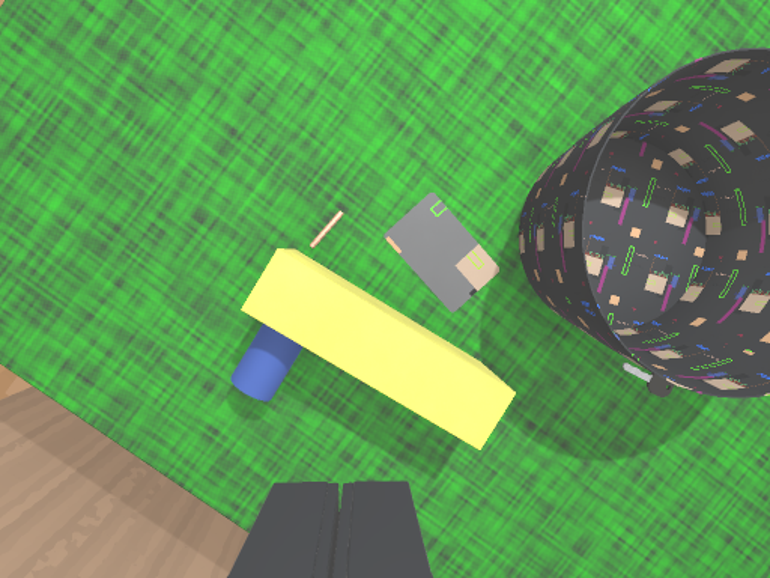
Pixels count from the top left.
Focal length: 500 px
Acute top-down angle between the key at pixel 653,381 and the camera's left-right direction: 27°
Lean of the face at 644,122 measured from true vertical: 7°
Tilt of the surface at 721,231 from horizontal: 83°
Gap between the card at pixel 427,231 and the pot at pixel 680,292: 19 millimeters
